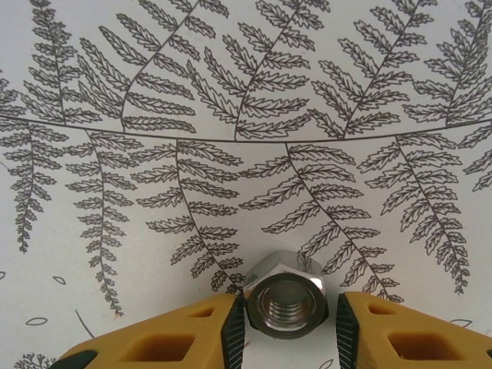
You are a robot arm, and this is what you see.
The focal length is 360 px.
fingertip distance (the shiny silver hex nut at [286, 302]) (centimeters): 0.4
